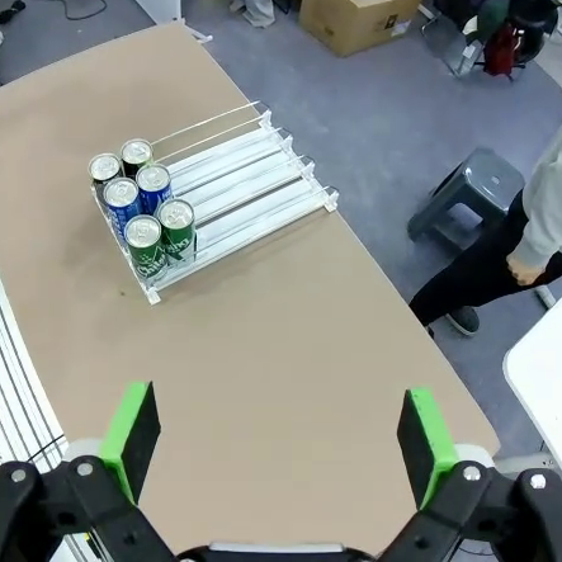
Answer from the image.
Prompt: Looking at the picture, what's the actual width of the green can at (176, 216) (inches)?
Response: around 1.9 inches

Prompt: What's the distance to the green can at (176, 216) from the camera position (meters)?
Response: around 0.633 meters

